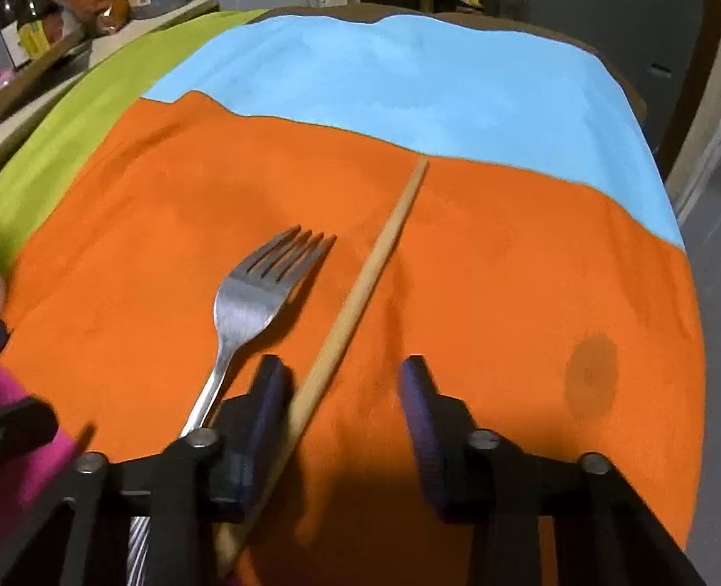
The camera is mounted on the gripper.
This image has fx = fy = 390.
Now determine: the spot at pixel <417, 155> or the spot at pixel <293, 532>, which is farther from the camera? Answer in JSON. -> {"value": "spot at pixel <417, 155>"}
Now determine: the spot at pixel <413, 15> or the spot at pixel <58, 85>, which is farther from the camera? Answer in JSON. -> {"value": "spot at pixel <58, 85>"}
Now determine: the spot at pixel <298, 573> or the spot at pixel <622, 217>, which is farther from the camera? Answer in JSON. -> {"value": "spot at pixel <622, 217>"}
